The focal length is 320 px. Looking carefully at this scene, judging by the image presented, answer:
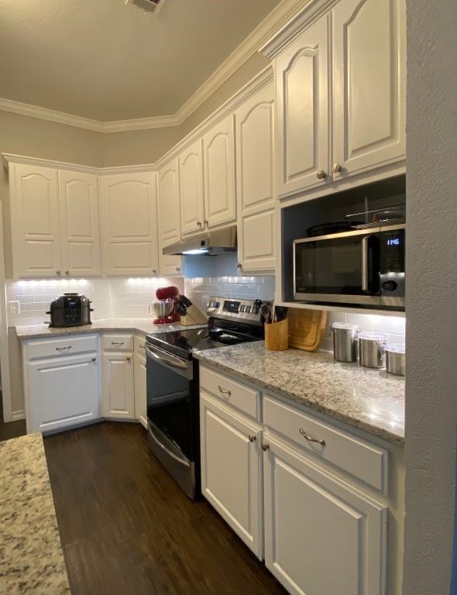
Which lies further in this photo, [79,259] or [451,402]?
[79,259]

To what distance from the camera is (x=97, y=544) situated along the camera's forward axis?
5.54ft

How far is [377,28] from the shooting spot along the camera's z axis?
1125mm

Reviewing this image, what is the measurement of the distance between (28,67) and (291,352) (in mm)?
3073

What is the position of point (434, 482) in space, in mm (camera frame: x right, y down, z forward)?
(382, 342, 590)

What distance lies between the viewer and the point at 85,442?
2.72m

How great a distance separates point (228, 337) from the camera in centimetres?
233

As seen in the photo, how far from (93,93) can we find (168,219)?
4.48 ft

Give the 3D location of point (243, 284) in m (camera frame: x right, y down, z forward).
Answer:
(0.12, -0.10, 2.53)

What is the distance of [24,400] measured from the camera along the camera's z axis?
3.02 meters

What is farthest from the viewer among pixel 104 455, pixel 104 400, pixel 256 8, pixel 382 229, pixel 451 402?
pixel 104 400

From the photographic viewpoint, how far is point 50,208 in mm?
3066

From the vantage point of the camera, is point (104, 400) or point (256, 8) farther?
point (104, 400)

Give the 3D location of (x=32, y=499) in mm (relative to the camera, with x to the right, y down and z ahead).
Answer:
(-373, 384, 606)

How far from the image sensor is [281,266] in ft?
5.44

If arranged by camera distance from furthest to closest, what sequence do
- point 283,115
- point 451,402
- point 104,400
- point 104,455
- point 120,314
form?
point 120,314 → point 104,400 → point 104,455 → point 283,115 → point 451,402

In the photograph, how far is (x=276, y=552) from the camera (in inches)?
54.1

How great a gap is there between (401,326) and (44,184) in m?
3.23

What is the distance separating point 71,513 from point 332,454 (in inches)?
67.5

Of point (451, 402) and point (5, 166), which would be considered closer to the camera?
point (451, 402)

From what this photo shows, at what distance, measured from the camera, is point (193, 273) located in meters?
2.89

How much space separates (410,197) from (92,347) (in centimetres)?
294

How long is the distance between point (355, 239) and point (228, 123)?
1.33m
